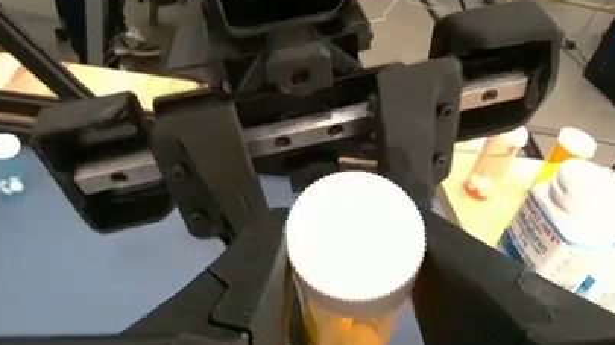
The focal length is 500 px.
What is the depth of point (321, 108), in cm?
18.2
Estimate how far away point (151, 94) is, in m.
0.657
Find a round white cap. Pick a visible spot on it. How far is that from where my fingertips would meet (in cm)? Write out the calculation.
Where the fingertips would meet: pixel (362, 234), depth ~ 10.9 cm
Round white cap: pixel (579, 143), depth ~ 36.2 cm
Forward = object depth - fingertip depth = 36.2 - 10.9 = 25.3 cm
Right of the fingertips ~ 18.5 cm
Down from the fingertips ~ -2.3 cm
Total distance = sqrt(forward**2 + right**2 + down**2) = sqrt(25.3**2 + 18.5**2 + (-2.3)**2) = 31.4 cm
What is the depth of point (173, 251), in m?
0.466
